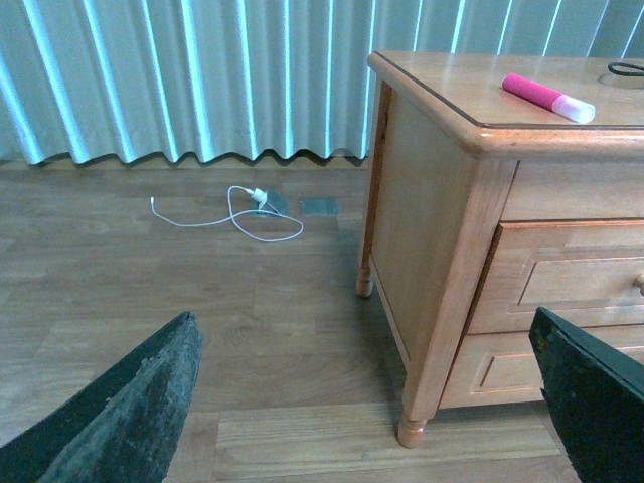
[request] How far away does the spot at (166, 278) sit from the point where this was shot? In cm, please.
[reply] The z-distance from the camera to the spot at (166, 278) is 95.4 centimetres.
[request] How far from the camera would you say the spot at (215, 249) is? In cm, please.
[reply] The spot at (215, 249) has a depth from the camera of 105.7 centimetres.
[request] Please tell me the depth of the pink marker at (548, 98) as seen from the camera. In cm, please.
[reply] Judging by eye, the pink marker at (548, 98) is 36.3 centimetres from the camera.
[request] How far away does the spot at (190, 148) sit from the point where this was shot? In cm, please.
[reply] In this image, the depth of the spot at (190, 148) is roughly 146.7 centimetres.
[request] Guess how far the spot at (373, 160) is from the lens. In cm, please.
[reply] The distance from the camera to the spot at (373, 160) is 70.9 centimetres.
